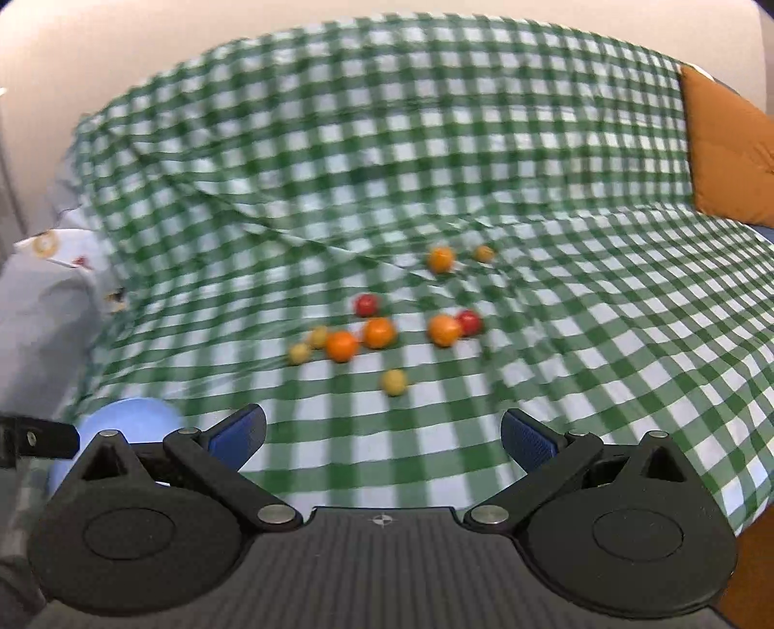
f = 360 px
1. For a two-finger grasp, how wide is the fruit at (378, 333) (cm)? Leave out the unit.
4.0
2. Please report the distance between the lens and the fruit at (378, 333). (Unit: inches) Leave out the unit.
16.5
